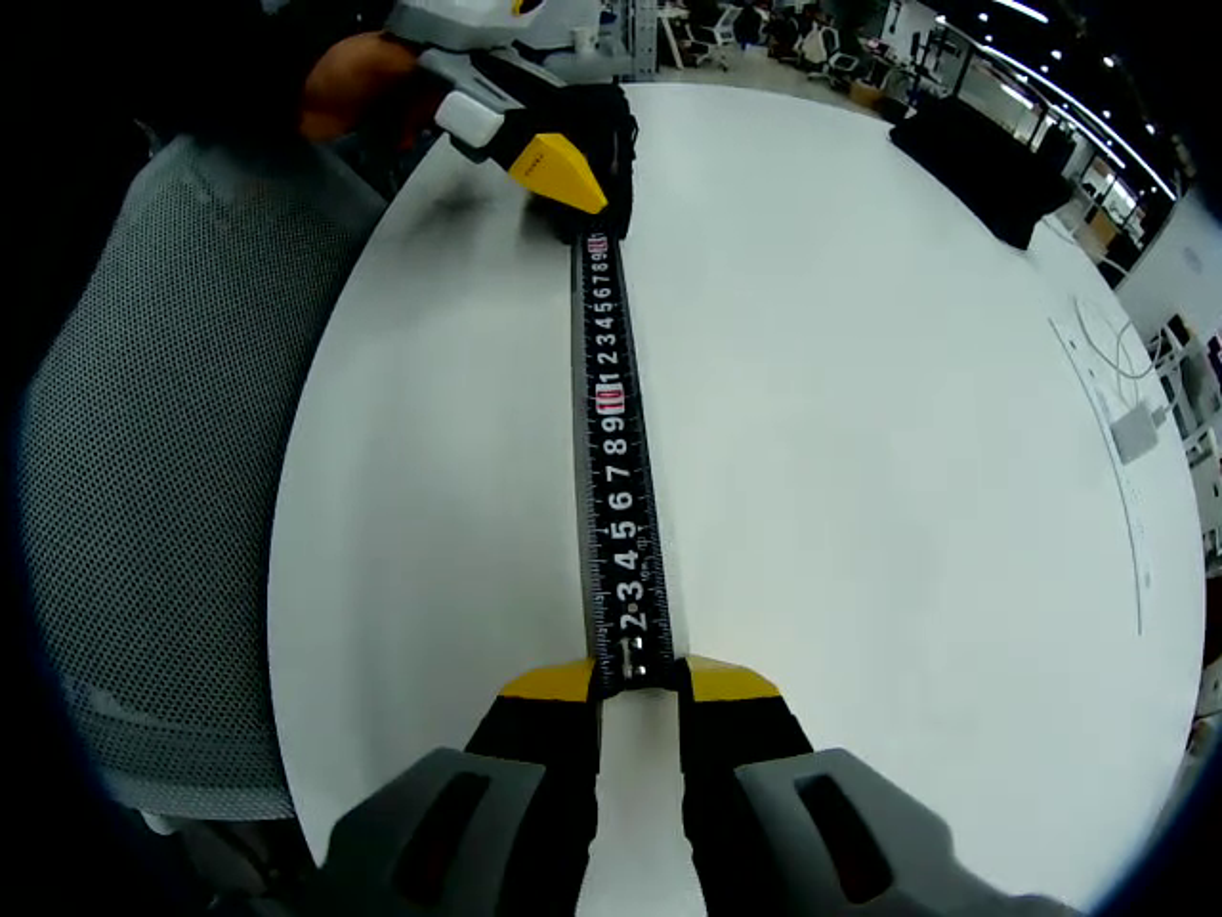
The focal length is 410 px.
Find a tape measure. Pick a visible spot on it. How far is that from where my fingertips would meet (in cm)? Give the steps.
Where the fingertips would meet: pixel (640, 655), depth ≈ 12.5 cm
Tape measure: pixel (621, 539), depth ≈ 12.8 cm
Forward = object depth - fingertip depth = 12.8 - 12.5 = 0.3 cm
Right of the fingertips ≈ -0.6 cm
Down from the fingertips ≈ -4.0 cm
Total distance = √(forward² + right² + down²) = √(0.3² + (-0.6)² + (-4.0)²) = 4.1 cm
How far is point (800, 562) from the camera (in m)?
0.138
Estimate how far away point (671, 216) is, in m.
0.213
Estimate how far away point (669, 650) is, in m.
0.114
